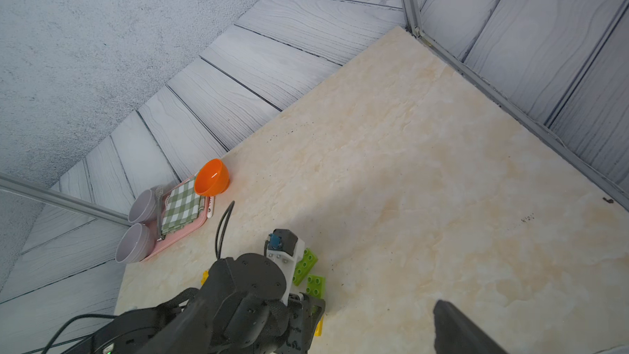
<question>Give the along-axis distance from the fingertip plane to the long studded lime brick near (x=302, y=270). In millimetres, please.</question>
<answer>260</answer>
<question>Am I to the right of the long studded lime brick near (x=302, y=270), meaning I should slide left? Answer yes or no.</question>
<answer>yes</answer>
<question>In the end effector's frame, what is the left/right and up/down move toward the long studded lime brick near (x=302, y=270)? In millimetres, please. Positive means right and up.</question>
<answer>(-40, -264)</answer>
